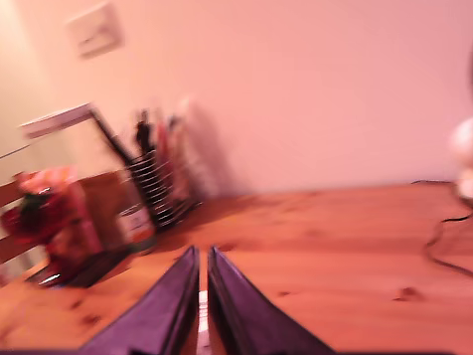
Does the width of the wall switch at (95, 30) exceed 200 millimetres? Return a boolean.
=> false
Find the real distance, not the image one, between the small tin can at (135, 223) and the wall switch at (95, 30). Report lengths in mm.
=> around 466 millimetres
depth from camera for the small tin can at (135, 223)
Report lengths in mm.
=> around 838 millimetres
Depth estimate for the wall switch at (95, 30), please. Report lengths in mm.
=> around 1023 millimetres
